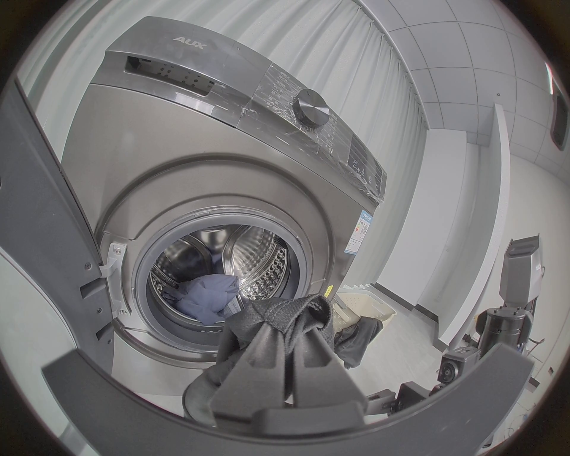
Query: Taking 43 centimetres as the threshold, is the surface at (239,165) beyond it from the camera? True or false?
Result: False.
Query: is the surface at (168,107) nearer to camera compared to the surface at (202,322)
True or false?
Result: True.
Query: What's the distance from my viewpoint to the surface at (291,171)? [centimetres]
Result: 21.6 centimetres.
